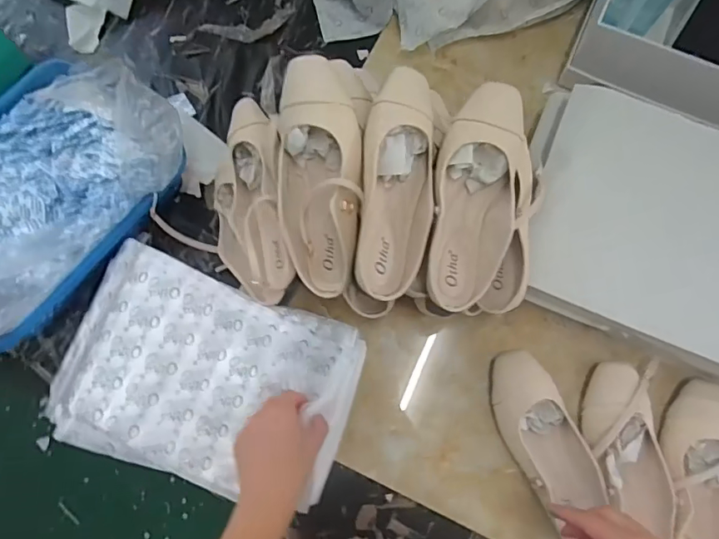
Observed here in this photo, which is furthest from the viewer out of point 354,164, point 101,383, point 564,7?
point 564,7

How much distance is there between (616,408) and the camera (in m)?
0.55

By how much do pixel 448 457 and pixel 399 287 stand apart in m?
0.24

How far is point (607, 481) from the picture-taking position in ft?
1.73

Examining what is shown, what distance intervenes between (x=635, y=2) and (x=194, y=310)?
683mm

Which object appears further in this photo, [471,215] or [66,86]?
[66,86]

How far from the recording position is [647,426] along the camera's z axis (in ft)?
1.79

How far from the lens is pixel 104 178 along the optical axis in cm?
57.4

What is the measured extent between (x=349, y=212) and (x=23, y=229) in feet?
1.40

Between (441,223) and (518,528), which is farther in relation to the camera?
(518,528)

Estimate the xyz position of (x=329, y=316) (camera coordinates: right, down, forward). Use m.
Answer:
(-0.037, 0.059, 0.610)

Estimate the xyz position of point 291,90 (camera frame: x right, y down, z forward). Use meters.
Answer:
(-0.066, -0.175, 0.485)

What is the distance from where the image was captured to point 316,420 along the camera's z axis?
1.770 ft

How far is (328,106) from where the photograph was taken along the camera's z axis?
487 mm

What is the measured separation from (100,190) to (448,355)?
1.502ft

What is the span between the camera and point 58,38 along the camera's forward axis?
2.391 feet

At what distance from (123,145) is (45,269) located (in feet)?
0.58

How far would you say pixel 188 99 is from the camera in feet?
2.30

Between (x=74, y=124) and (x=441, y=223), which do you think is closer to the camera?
(x=441, y=223)

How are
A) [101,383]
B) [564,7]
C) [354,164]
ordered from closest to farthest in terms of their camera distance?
1. [354,164]
2. [101,383]
3. [564,7]

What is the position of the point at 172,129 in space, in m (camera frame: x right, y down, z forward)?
(-0.215, -0.161, 0.576)

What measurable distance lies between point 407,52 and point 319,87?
25.1 cm

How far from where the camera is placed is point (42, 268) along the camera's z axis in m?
0.60
